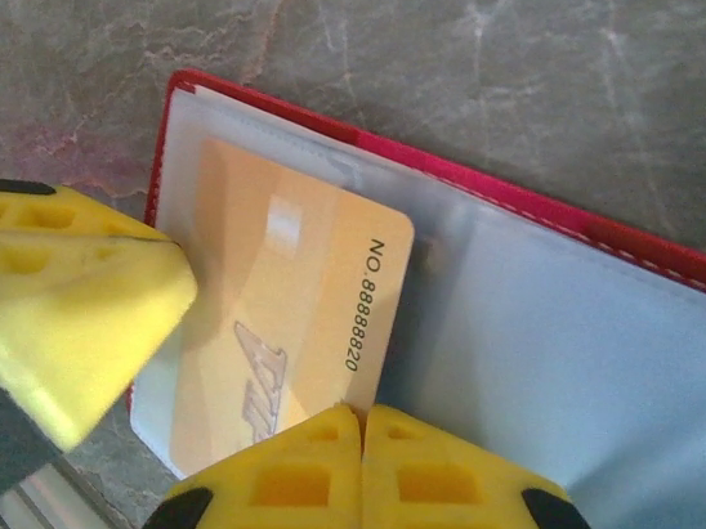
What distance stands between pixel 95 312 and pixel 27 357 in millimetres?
12

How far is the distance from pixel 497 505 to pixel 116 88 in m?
0.148

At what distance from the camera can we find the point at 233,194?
103 mm

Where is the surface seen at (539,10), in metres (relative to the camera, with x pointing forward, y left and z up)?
(0.075, -0.029, 0.039)

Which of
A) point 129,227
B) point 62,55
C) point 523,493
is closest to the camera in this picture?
point 523,493

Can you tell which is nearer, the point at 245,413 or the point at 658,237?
the point at 658,237

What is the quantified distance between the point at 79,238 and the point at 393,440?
0.232 ft

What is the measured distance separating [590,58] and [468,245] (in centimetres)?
3.4

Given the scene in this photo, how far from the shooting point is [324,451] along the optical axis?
75 mm

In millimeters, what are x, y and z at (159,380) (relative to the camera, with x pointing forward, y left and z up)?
(132, 50, -30)

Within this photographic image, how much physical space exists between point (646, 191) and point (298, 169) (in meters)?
0.060

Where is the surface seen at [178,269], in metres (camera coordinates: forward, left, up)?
(0.105, 0.036, -0.001)

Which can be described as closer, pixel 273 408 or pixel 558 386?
pixel 558 386

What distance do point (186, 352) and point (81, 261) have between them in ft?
0.121

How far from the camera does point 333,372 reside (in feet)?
0.299

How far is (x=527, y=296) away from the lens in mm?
78

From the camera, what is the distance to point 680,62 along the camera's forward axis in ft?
0.212

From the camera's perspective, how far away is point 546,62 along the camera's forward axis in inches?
2.95

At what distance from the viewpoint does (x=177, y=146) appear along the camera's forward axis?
0.376 ft

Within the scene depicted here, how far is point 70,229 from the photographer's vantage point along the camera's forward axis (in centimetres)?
10.3

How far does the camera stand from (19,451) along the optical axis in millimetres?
91

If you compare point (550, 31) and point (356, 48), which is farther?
point (356, 48)

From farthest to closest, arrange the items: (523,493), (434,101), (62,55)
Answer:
(62,55)
(434,101)
(523,493)
